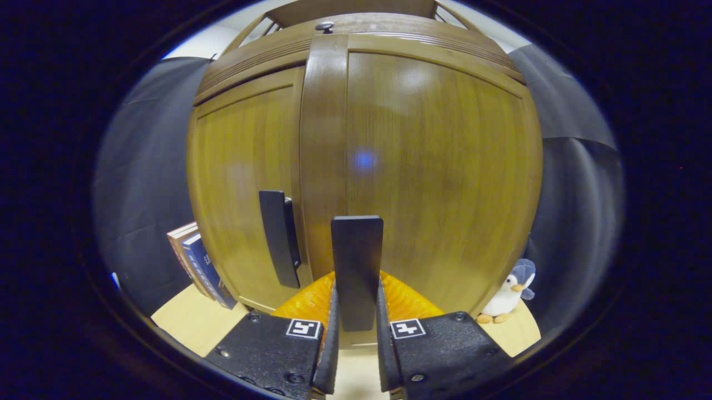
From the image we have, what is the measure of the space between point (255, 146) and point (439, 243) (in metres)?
0.266

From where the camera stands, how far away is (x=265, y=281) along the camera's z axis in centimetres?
26.1

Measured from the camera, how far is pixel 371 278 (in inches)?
4.67

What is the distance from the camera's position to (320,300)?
0.098 meters

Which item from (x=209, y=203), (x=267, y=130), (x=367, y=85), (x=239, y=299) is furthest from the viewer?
(x=239, y=299)

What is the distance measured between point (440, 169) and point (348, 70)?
0.521ft

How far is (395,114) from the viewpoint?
0.506 ft

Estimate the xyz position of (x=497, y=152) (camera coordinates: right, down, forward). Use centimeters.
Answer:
(16.7, -7.0, 15.4)

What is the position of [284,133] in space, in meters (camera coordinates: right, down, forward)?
(-0.083, -0.092, 0.176)

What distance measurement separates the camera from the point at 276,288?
261 mm

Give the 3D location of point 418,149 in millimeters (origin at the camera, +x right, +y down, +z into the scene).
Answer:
(62, -63, 164)

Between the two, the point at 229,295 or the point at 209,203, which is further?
the point at 229,295

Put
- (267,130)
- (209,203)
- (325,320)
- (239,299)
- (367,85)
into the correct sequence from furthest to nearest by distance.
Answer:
1. (239,299)
2. (209,203)
3. (267,130)
4. (367,85)
5. (325,320)

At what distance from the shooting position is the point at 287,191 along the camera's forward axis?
0.647 feet

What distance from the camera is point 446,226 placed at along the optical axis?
18.8 centimetres

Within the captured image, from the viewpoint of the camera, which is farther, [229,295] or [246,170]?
[229,295]

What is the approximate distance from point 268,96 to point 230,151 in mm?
101

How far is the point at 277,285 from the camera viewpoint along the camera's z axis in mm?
258

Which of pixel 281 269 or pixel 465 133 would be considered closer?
pixel 465 133

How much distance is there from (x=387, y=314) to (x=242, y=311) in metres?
0.555

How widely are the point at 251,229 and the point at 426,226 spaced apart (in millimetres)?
237

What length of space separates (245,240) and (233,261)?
3.37 inches

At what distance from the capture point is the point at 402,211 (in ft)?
0.609
